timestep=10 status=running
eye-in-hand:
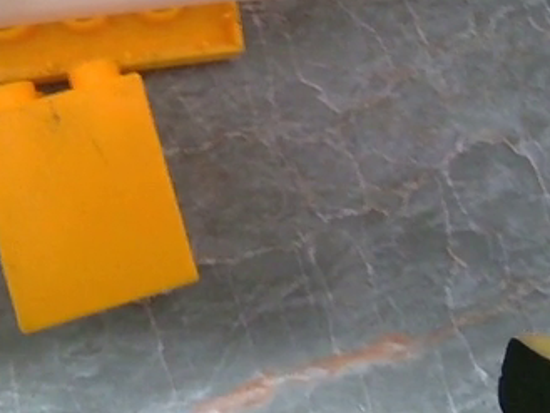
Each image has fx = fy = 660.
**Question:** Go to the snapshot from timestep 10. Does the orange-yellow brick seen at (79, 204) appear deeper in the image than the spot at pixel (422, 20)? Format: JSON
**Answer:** {"result": false}

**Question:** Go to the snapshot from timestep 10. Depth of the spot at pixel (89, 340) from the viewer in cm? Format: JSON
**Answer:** {"result_cm": 14.4}

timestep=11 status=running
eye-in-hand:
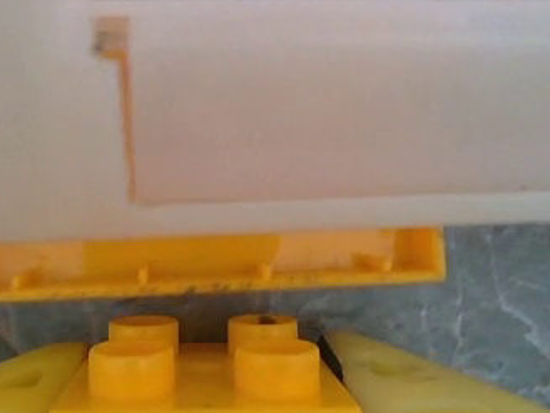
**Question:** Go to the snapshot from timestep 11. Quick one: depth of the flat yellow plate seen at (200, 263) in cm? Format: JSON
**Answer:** {"result_cm": 8.7}

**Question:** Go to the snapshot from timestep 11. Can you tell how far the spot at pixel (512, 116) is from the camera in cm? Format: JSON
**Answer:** {"result_cm": 6.5}

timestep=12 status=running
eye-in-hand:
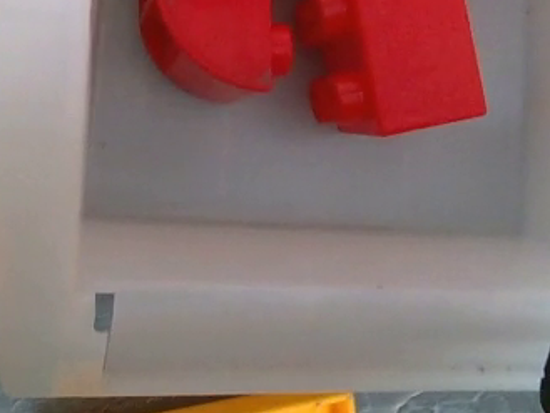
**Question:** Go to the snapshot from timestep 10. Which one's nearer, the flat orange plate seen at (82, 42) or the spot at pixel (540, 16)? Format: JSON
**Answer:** {"result": "flat orange plate seen at (82, 42)"}

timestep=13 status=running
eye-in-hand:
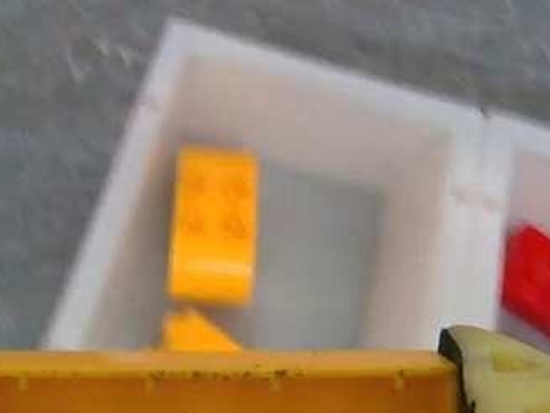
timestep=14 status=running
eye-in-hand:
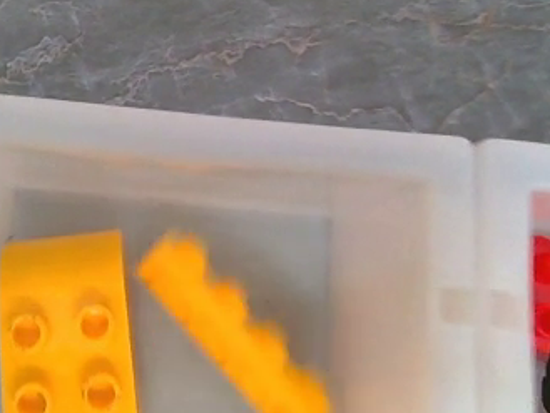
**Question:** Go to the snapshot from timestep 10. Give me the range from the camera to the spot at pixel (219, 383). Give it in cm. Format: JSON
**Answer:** {"result_cm": 15.0}

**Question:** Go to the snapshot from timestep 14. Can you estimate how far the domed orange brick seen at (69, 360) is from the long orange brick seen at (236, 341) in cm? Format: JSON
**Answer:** {"result_cm": 4.7}

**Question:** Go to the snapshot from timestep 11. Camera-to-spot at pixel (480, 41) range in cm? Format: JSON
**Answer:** {"result_cm": 5.9}

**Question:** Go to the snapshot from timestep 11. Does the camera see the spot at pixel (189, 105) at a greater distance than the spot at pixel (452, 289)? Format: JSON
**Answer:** {"result": false}

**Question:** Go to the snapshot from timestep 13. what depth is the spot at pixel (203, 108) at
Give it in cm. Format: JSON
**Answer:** {"result_cm": 26.3}

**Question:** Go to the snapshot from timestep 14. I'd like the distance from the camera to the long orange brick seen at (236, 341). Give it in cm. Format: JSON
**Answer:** {"result_cm": 18.5}

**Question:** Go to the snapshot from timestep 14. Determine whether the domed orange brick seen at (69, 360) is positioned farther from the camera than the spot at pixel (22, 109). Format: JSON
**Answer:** {"result": true}

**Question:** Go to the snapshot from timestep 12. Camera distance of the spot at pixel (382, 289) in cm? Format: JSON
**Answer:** {"result_cm": 10.4}

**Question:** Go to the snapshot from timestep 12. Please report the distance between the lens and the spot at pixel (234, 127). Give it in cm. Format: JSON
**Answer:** {"result_cm": 13.7}

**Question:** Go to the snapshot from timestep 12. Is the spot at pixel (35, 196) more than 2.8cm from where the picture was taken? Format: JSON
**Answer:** {"result": true}

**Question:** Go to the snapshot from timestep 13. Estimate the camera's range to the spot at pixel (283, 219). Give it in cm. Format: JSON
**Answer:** {"result_cm": 29.7}

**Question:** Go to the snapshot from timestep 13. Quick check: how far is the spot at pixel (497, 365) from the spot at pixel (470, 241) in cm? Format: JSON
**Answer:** {"result_cm": 15.4}

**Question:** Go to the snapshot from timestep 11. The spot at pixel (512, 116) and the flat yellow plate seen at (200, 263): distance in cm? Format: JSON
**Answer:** {"result_cm": 4.3}

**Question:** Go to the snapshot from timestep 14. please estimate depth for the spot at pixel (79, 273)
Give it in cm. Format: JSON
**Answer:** {"result_cm": 16.2}

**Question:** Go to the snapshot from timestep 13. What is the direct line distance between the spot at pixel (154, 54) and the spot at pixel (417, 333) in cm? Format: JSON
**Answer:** {"result_cm": 18.2}

